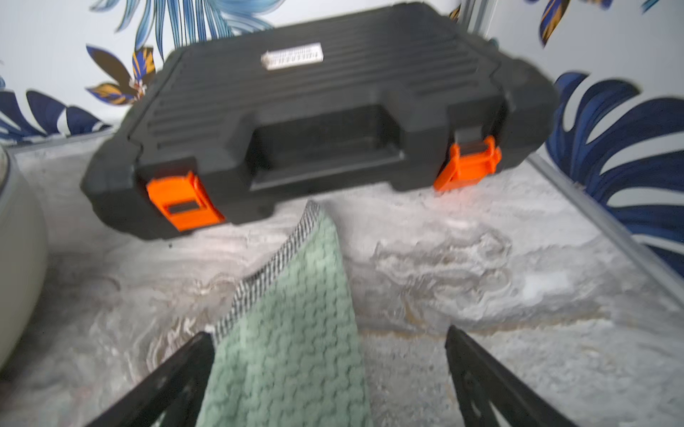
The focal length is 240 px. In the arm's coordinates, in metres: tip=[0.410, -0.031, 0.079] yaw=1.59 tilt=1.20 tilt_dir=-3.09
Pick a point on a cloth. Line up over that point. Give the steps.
Cloth: at (288, 377)
Where the gripper would land: (341, 372)
Offset right in the image ≈ -0.030 m
Offset up in the image ≈ -0.001 m
Image right, in the arm's axes = (cos(yaw), sin(yaw)) = (cos(1.59), sin(1.59)) = (-0.019, 1.000)
Image up, in the arm's axes = (-sin(yaw), cos(yaw)) = (-1.000, -0.019)
Move = offset right × image right + offset up × image up = -0.030 × (-0.019, 1.000) + (-0.001) × (-1.000, -0.019) = (0.002, -0.030) m
New position = tip + move = (0.410, -0.031) + (0.002, -0.030) = (0.412, -0.061) m
Distance to move = √(0.002² + (-0.030)²) = 0.030 m
Lined up to begin with (within 0.02 m)? 0.030 ≥ 0.02, so no
